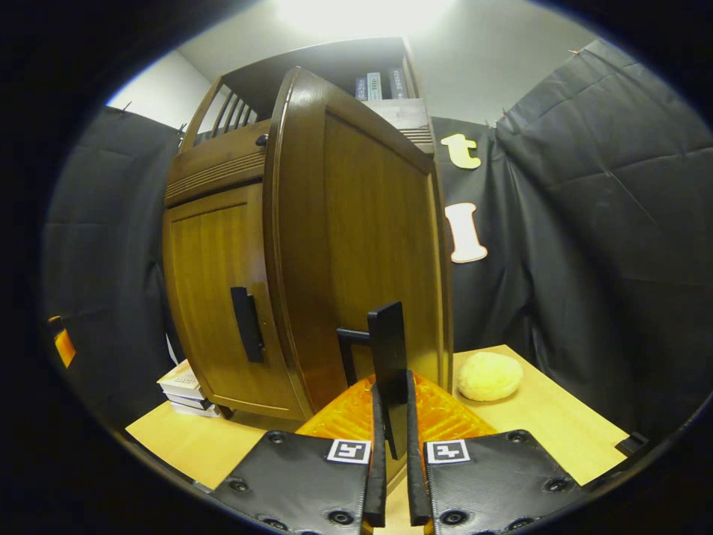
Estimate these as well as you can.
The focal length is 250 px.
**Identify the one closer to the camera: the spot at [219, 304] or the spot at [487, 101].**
The spot at [219, 304].

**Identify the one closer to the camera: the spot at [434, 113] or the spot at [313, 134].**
The spot at [313, 134].

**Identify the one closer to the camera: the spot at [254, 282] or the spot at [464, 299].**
The spot at [254, 282].

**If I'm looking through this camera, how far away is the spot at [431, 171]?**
Around 33.3 centimeters.

